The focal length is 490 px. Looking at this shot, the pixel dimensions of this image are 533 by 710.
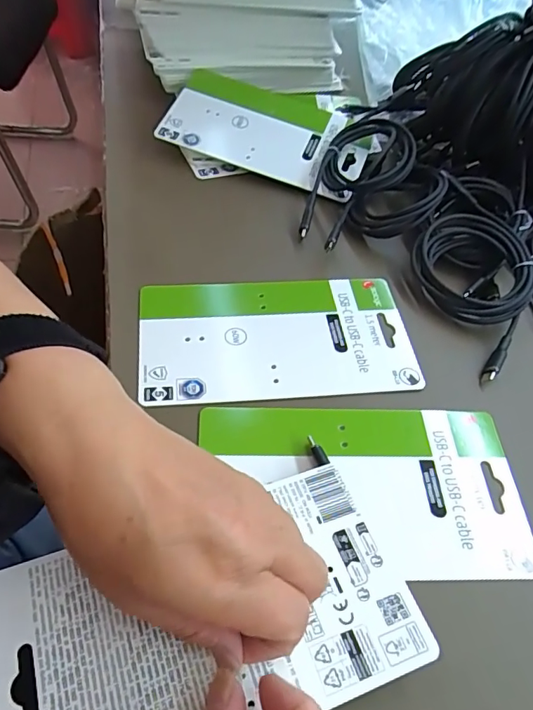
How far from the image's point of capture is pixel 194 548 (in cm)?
16.9

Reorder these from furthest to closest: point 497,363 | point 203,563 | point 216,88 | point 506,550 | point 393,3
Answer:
point 393,3, point 216,88, point 497,363, point 506,550, point 203,563

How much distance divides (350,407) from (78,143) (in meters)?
1.726

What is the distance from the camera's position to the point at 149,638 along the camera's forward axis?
202mm

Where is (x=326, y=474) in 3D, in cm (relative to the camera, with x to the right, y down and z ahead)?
(3.2, 6.4, 25.7)

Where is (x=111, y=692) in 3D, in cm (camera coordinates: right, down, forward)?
(-6.3, 13.7, 18.8)

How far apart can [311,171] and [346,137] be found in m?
0.040

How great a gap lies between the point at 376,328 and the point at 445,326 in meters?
0.051

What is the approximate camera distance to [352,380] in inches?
12.25

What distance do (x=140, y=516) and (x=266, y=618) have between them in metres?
0.060

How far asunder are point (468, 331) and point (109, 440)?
0.864 ft

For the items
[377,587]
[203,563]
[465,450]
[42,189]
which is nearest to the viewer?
[203,563]

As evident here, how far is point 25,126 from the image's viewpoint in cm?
170.7

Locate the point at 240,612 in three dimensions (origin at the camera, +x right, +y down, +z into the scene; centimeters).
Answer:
(-0.9, 9.3, 17.0)

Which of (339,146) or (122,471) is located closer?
(122,471)

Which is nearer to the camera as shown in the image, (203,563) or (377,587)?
(203,563)

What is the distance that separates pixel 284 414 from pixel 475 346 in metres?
0.146

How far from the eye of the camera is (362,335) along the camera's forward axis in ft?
1.100

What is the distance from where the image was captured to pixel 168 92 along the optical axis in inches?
19.51

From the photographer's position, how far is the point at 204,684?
19.3 centimetres

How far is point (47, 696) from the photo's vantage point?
185 millimetres

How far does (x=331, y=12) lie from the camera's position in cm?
47.6
